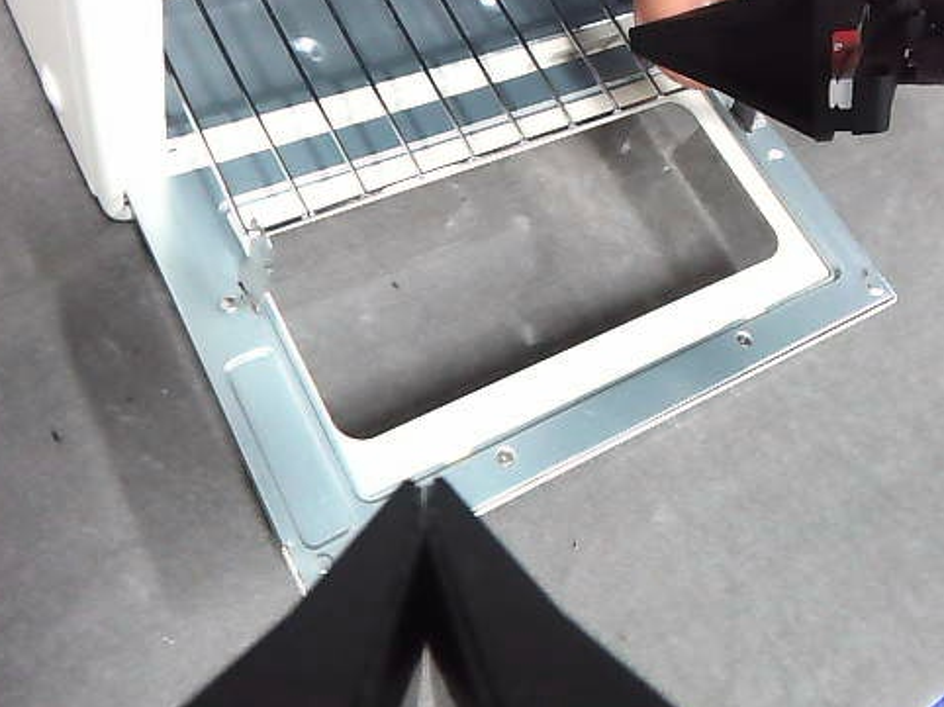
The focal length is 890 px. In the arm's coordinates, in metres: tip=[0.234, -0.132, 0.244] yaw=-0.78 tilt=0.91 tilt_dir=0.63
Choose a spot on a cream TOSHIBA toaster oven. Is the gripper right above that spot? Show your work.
Cream TOSHIBA toaster oven: at (461, 247)
Going straight down, the gripper lands at: (299, 697)
Error right in the image ≈ 0.060 m
Error up in the image ≈ 0.188 m
Image right, in the arm's axes = (cos(yaw), sin(yaw)) = (cos(-0.78), sin(-0.78)) = (0.711, -0.703)
Image up, in the arm's axes = (-sin(yaw), cos(yaw)) = (0.703, 0.711)
Move = error right × image right + error up × image up = 0.060 × (0.711, -0.703) + 0.188 × (0.703, 0.711) = (0.175, 0.091) m
New position = tip + move = (0.234, -0.132) + (0.175, 0.091) = (0.409, -0.041) m
Distance to move = √(0.175² + 0.091²) = 0.197 m
Lined up (within 0.02 m)? 0.197 ≥ 0.02, so no
